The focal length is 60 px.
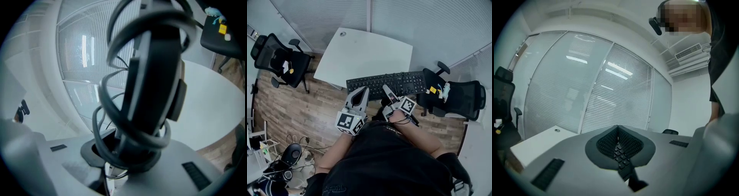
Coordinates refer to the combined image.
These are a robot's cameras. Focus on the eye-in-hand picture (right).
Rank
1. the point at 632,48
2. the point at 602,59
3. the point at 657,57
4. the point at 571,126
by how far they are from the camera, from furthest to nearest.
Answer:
the point at 657,57 → the point at 632,48 → the point at 602,59 → the point at 571,126

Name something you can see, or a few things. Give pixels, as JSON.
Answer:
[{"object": "keys", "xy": [621, 157]}]

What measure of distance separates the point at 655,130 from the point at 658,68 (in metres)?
1.538

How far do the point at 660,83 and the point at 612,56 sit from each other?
1222 mm

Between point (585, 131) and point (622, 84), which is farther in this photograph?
point (622, 84)

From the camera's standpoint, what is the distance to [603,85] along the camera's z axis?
2.453 ft

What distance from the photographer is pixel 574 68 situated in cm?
61.8

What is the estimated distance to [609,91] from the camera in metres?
0.766

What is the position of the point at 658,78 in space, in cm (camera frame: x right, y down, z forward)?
(101.6, -47.4, 119.7)

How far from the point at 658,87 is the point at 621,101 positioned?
0.967 metres

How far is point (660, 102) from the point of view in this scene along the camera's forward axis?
1123mm

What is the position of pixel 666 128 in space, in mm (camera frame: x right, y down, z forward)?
(1315, 815, 1159)

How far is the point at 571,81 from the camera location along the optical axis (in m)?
0.598

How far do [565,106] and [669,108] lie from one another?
2187 millimetres

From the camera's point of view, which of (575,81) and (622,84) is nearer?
(575,81)

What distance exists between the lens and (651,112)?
38.63 inches

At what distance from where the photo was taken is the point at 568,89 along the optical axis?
584 millimetres

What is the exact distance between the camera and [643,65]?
1.069 meters
